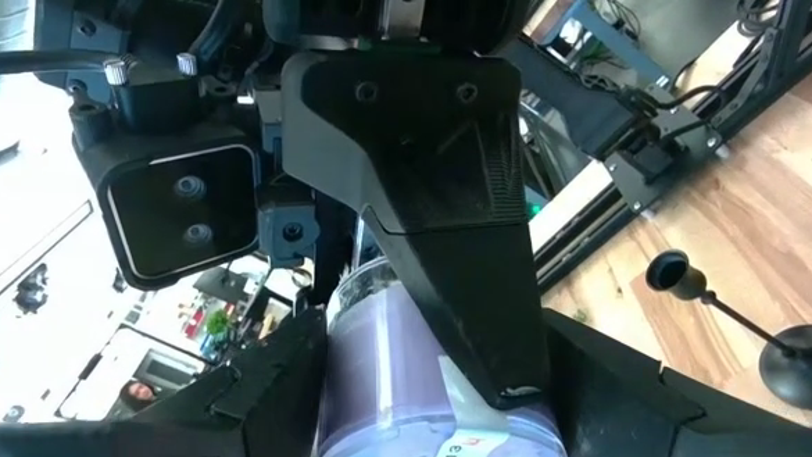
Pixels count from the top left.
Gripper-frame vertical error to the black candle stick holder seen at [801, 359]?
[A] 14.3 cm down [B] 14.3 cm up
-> A
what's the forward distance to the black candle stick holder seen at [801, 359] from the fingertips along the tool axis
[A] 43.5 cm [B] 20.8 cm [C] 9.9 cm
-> B
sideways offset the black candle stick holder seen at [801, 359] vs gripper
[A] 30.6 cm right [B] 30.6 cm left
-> A
